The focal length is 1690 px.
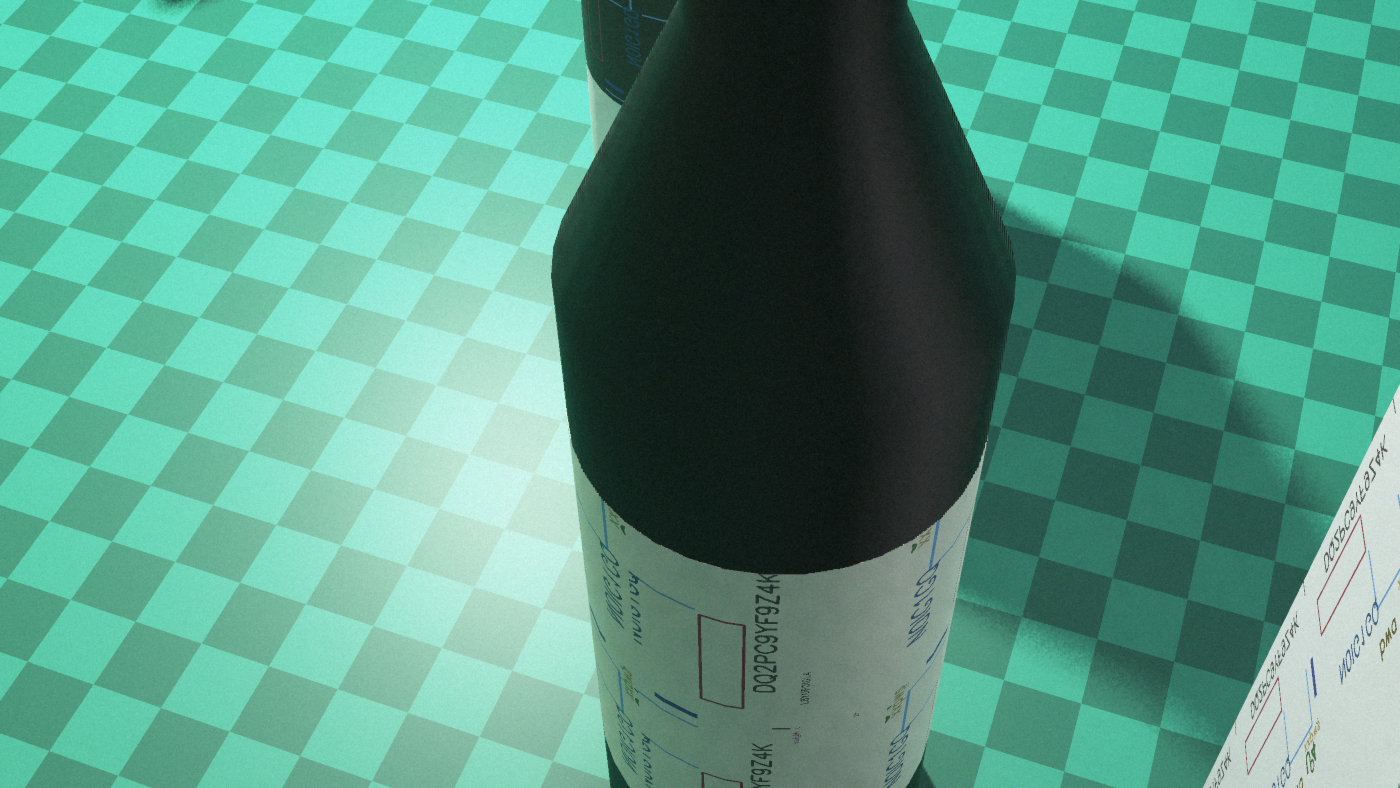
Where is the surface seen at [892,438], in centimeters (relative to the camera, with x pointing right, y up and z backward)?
(2.9, -0.7, -25.7)

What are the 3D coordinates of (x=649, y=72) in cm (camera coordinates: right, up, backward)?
(-0.7, 4.7, -24.5)

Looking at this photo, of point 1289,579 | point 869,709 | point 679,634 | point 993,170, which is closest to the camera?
point 679,634

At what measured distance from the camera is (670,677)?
0.32m

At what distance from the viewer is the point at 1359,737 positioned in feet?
0.87

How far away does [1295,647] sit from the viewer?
30.6 cm

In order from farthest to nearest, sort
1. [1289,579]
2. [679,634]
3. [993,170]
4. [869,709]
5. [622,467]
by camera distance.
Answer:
[993,170] → [1289,579] → [869,709] → [679,634] → [622,467]

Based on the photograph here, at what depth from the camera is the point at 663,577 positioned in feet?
0.96

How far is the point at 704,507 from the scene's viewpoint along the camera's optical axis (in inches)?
10.62

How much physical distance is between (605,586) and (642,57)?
22.7 centimetres

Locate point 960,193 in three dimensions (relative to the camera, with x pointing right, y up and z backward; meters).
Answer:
(0.039, 0.030, -0.251)

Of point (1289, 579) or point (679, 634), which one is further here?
point (1289, 579)

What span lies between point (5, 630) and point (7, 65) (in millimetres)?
239

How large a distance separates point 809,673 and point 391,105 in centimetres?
33.7

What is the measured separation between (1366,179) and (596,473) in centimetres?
36.5

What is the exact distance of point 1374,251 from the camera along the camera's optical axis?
532 millimetres

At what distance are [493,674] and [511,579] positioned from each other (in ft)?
0.10

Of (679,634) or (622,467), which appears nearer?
(622,467)

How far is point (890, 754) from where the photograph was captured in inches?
13.77

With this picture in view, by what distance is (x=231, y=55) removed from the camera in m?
0.60

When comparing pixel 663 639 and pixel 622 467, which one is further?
pixel 663 639

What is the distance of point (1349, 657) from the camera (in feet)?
0.90

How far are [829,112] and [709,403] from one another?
1.91 inches
